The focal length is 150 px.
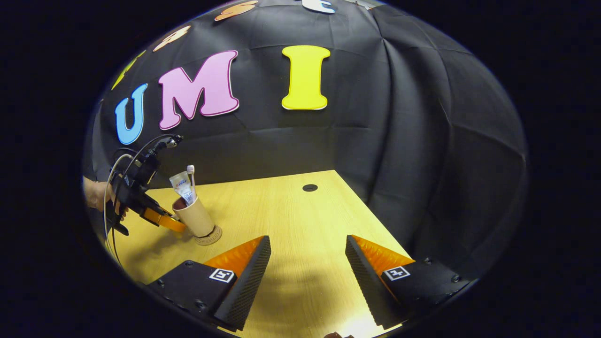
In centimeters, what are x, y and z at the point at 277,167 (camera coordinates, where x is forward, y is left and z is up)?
(60.7, 9.9, 2.7)

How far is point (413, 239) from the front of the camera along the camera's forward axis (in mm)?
512

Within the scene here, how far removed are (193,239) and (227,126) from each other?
1.438 feet

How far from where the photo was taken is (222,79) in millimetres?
379

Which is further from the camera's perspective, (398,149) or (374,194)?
(374,194)

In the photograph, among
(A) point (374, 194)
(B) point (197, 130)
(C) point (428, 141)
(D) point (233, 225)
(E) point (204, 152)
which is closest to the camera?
(D) point (233, 225)

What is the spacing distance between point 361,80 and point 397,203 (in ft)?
1.95

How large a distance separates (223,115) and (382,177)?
68.8 centimetres

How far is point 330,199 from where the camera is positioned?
1.469 ft

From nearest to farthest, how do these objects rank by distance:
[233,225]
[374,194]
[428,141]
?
[233,225], [428,141], [374,194]

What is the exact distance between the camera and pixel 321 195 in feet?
1.57

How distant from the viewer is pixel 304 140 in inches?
22.03

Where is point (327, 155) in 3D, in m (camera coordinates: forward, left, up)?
(0.606, -0.108, 0.083)

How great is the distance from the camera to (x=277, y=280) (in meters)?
0.20

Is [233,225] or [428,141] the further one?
[428,141]

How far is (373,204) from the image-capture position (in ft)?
2.08

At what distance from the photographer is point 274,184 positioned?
22.39 inches

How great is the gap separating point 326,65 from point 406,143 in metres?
0.44

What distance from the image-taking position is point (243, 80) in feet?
1.32

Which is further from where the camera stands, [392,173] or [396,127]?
[392,173]

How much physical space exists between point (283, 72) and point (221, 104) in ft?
0.82

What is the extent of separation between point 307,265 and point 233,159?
501mm

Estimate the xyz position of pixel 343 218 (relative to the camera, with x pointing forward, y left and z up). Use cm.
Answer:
(35.9, -10.8, -13.3)
